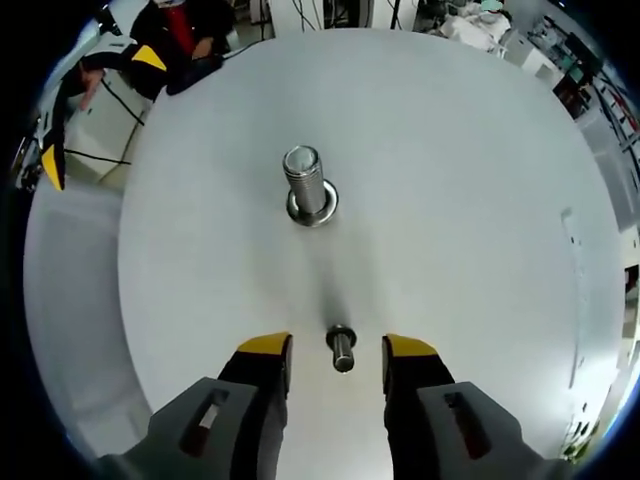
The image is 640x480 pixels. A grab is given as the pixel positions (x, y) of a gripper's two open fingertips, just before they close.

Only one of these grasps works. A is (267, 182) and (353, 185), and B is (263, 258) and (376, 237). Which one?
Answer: A

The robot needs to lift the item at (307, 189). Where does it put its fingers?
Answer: [[275, 199], [341, 181]]

